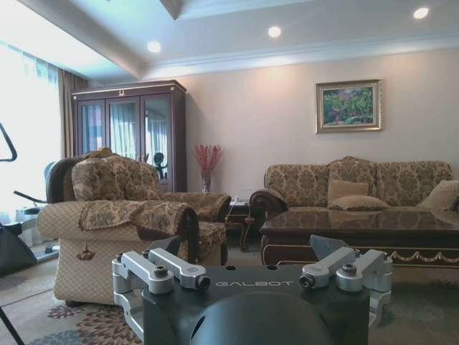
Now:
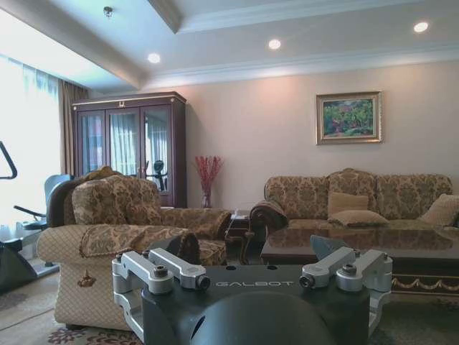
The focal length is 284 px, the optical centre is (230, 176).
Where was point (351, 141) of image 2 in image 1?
[351, 130]
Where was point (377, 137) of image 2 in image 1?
[377, 125]
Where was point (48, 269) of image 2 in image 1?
[48, 254]
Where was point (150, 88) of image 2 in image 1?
[150, 78]
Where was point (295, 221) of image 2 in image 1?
[294, 208]
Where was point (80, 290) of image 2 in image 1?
[80, 264]
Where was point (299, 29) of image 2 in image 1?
[299, 16]
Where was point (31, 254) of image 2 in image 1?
[31, 242]
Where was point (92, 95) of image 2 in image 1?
[92, 85]
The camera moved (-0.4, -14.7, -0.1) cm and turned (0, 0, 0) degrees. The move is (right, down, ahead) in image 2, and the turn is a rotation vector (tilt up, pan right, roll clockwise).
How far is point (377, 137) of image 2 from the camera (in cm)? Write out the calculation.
Match in image 1: (377, 125)
Lens distortion: small
Corrected for the turn = (377, 125) rotated by (0, 0, 0) degrees = (377, 125)
Shift in y = 125 - 137 = -12 px
Pixels from centre = 125 - 176 = -51 px
Depth = (focal length · move down - pixels from centre · move ahead) / shift = (284 · (-14.7) - (-51) · (-0.1)) / (-12) = (-4174.8 - 5.1) / (-12) = -4179.9 / (-12) = 348.3 cm
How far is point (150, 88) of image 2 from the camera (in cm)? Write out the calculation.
Match in image 1: (150, 78)
Lens distortion: small
Corrected for the turn = (150, 78) rotated by (0, 0, 0) degrees = (150, 78)
Shift in y = 78 - 88 = -10 px
Pixels from centre = 78 - 176 = -98 px
Depth = (focal length · move down - pixels from centre · move ahead) / shift = (284 · (-14.7) - (-98) · (-0.1)) / (-10) = (-4174.8 - 9.8) / (-10) = -4184.6 / (-10) = 418.5 cm
